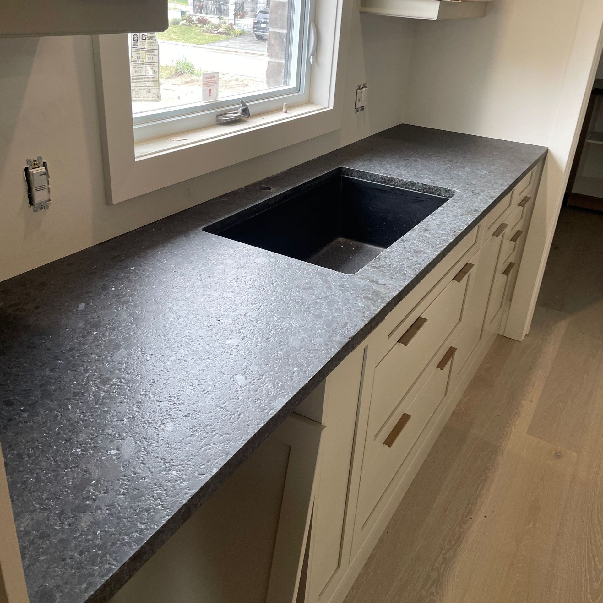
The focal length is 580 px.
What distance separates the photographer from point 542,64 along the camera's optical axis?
2.27 m

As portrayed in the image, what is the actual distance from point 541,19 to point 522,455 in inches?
64.8

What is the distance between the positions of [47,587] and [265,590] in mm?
640

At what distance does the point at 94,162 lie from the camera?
1.21m

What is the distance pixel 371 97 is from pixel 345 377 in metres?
1.52

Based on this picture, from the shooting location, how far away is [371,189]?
6.25 feet

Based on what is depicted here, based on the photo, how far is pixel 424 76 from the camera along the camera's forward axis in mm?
2508

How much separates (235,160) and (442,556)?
126 cm

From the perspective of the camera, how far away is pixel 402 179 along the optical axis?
1.84 m

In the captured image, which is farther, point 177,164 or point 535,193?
point 535,193

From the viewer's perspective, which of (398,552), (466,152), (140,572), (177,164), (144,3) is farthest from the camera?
(466,152)

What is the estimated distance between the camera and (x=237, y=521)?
108cm

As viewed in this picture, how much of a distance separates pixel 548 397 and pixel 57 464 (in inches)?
82.2

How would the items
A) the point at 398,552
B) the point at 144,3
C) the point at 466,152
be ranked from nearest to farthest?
the point at 144,3, the point at 398,552, the point at 466,152

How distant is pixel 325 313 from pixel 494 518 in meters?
1.10

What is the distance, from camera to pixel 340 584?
1452mm

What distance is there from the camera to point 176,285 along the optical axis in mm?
1146

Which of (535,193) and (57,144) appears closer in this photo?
(57,144)

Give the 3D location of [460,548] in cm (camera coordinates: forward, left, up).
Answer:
(167, -46, -71)

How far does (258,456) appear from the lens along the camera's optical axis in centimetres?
106

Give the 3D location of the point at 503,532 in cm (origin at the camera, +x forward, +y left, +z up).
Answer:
(173, -60, -69)

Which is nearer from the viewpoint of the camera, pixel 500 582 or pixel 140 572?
pixel 140 572

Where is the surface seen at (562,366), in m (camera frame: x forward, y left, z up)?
(2.54, -1.15, -0.29)
